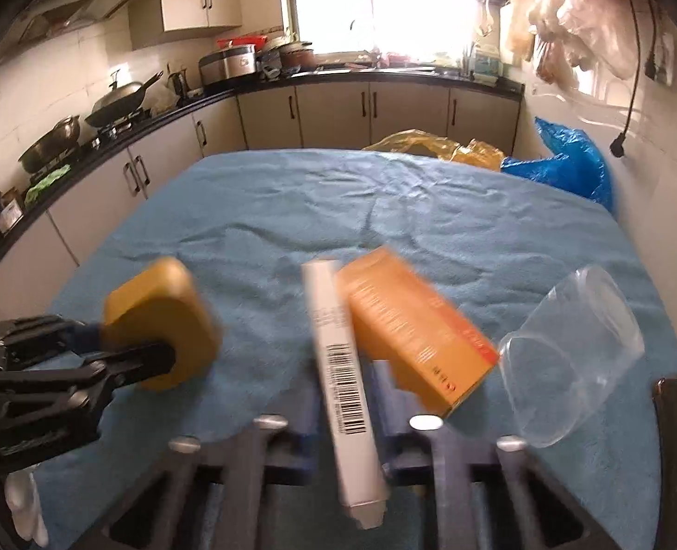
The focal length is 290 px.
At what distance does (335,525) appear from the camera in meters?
0.091

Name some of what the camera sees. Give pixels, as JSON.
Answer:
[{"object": "clear plastic cup", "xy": [571, 354]}]

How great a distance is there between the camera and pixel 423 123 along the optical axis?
113.5 cm

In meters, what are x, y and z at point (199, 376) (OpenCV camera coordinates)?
(-0.085, 0.061, 0.151)

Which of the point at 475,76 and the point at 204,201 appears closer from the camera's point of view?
the point at 204,201

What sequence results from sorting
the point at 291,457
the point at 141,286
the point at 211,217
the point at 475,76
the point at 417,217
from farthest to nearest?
the point at 475,76 > the point at 211,217 > the point at 417,217 > the point at 141,286 > the point at 291,457

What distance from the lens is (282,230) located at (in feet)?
0.825

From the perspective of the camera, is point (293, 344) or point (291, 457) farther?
point (293, 344)

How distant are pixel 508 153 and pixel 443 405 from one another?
139.4cm

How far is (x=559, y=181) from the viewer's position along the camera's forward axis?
0.432 m

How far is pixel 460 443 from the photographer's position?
0.208 feet

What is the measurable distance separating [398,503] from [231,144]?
159.1 cm

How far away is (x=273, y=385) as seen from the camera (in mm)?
146

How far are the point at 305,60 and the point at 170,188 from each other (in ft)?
4.891

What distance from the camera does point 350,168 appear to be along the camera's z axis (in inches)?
13.58

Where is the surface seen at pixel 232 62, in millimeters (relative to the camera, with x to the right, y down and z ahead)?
(-557, -1129, 1112)

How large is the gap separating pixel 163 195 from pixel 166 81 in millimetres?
1462

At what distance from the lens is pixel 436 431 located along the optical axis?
6.9 cm
